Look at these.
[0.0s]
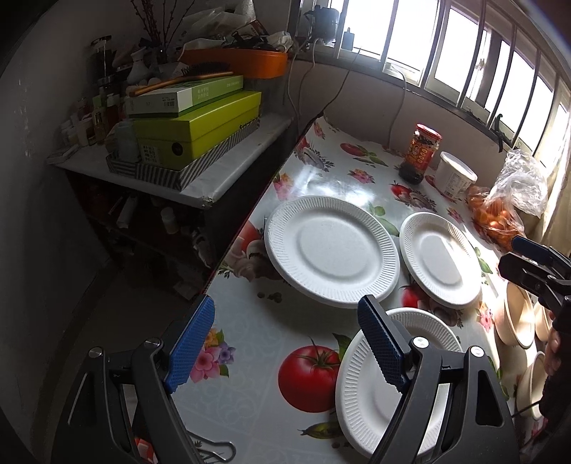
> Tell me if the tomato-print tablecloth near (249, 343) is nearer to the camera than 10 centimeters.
no
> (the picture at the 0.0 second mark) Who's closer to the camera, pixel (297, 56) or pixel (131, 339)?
pixel (297, 56)
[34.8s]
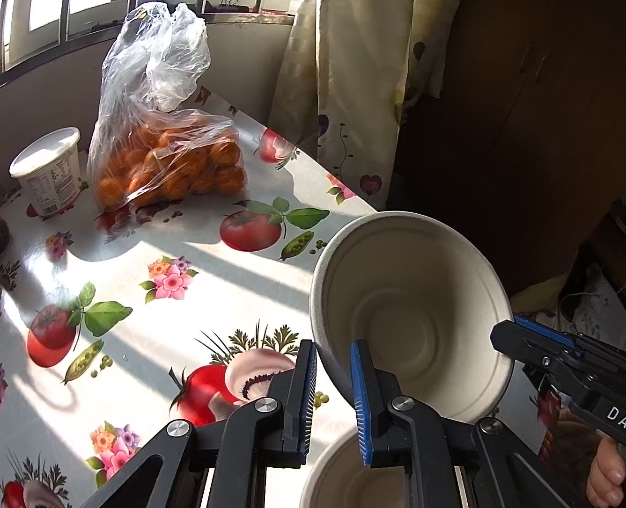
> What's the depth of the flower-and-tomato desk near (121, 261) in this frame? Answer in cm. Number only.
25.1
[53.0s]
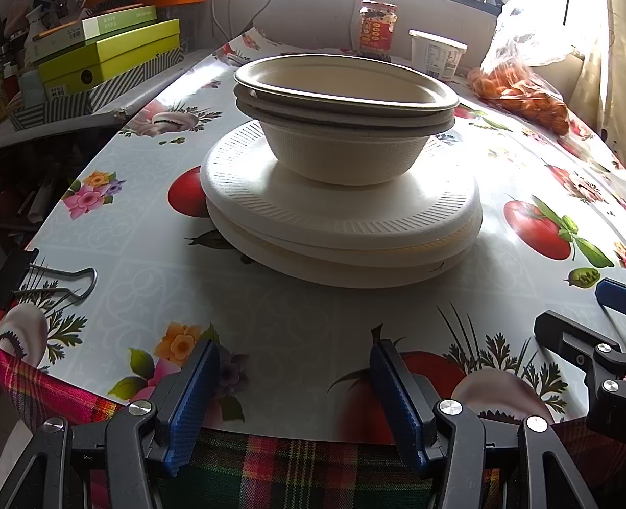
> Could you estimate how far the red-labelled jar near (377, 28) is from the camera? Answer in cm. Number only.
44.4
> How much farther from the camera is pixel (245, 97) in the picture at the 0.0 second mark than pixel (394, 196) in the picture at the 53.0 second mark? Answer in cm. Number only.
22.3
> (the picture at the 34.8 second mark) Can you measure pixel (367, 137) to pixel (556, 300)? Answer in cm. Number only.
85.8
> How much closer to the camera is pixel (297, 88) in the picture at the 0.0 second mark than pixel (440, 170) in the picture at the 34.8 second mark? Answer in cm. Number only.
30.3
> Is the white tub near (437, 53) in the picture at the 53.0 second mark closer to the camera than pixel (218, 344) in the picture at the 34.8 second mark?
no
